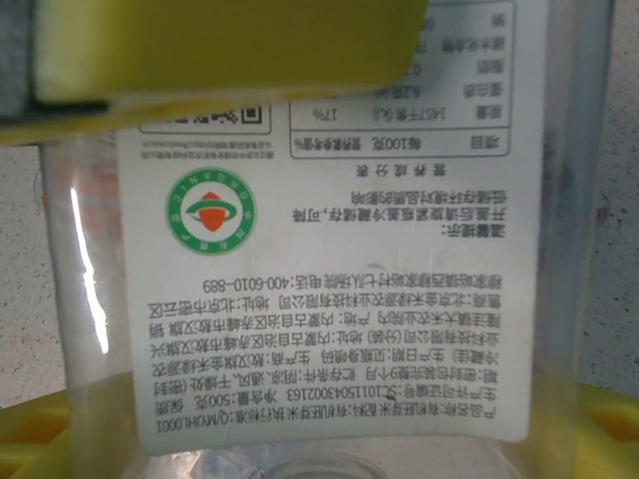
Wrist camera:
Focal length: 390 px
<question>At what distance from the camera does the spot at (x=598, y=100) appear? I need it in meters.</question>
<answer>Around 0.307 meters.</answer>
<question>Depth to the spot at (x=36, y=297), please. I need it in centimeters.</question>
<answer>It's 34.2 centimeters away.</answer>
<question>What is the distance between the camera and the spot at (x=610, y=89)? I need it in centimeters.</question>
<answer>31.5 centimeters, roughly.</answer>
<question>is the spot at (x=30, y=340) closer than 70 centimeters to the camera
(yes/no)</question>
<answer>Yes.</answer>
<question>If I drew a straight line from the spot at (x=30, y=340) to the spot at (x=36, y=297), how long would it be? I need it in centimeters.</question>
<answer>Estimated: 3.8 centimeters.</answer>
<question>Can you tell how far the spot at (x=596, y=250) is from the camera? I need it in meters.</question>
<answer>0.270 meters or so.</answer>
